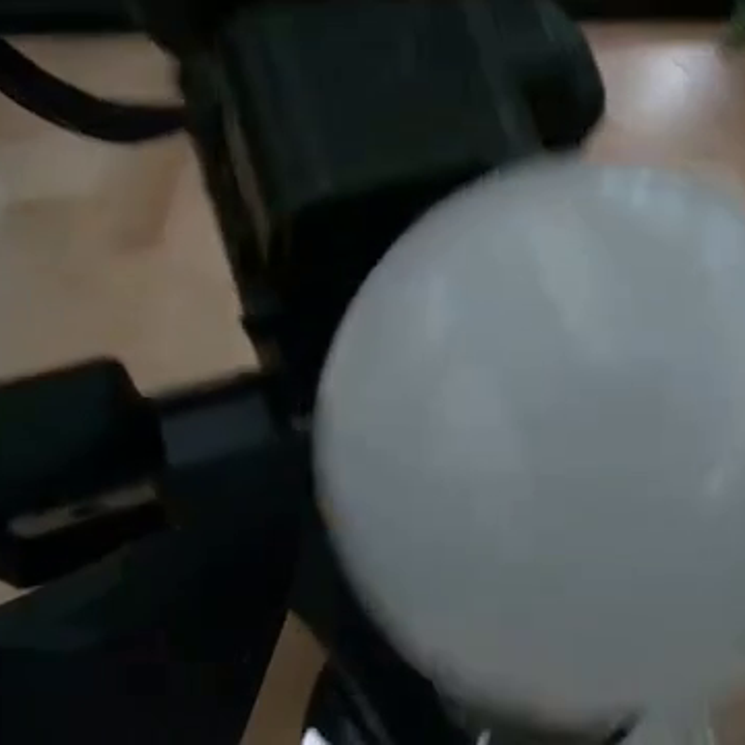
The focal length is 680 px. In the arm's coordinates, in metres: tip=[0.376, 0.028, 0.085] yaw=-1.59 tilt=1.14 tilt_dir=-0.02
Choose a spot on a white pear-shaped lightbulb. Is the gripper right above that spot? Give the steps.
White pear-shaped lightbulb: pixel (597, 425)
Where the gripper would land: (536, 490)
Gap right in the image ~ 0.001 m
Gap up in the image ~ -0.020 m (measured parallel to the ground, though from here the point appears above the landing spot)
Image right, in the arm's axes = (cos(yaw), sin(yaw)) = (cos(-1.59), sin(-1.59)) = (-0.019, -1.000)
Image up, in the arm's axes = (-sin(yaw), cos(yaw)) = (1.000, -0.019)
Move = gap right * image right + gap up * image up = 0.001 * (-0.019, -1.000) + (-0.020) * (1.000, -0.019) = (-0.020, -0.001) m
Target = tip + move = (0.376, 0.028) + (-0.020, -0.001) = (0.356, 0.027) m
Distance to move = sqrt((-0.020)**2 + (-0.001)**2) = 0.02002 m
Lined up (within 0.02 m)? 0.02002 >= 0.02, so no
